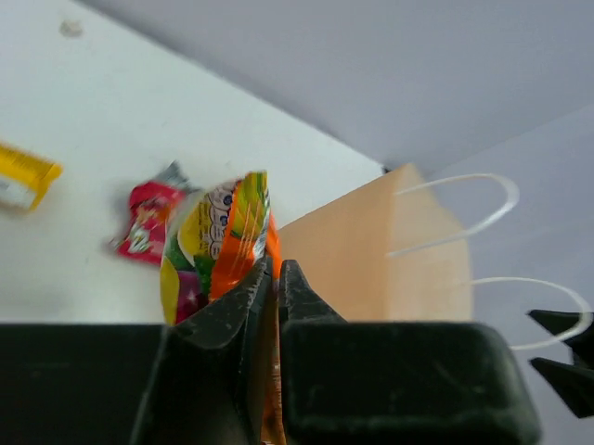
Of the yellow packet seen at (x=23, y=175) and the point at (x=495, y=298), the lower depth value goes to the yellow packet seen at (x=23, y=175).
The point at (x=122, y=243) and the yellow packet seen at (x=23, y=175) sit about 11.3 cm from each other.
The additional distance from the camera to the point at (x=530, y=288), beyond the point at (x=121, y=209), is 36.7 cm.
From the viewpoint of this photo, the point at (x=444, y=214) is 40.3 cm away.
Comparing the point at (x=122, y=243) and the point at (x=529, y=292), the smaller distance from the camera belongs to the point at (x=122, y=243).
